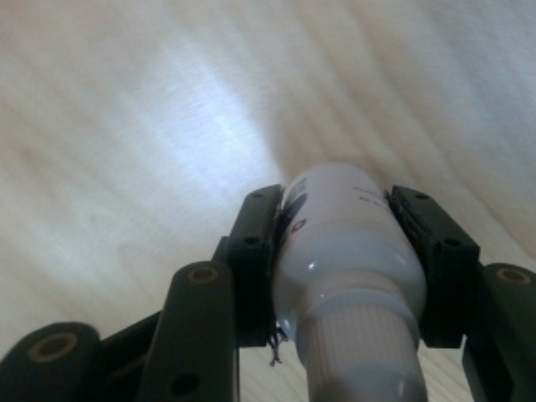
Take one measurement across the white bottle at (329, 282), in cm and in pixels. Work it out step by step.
Real span ~ 3.0 cm
Edge pixels: (273, 283), (424, 281)
Apparent span = sqrt((424 - 273)**2 + (283 - 281)**2) = 151 px
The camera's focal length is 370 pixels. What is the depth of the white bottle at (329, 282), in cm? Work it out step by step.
Depth = focal length * real span / apparent span = 370 * 3.0 / 151 = 7.4 cm
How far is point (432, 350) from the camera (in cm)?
14.5
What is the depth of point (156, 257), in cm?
13.6
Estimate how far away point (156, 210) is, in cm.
12.9
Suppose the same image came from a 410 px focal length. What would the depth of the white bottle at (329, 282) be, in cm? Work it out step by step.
Depth = focal length * real span / apparent span = 410 * 3.0 / 151 = 8.1 cm
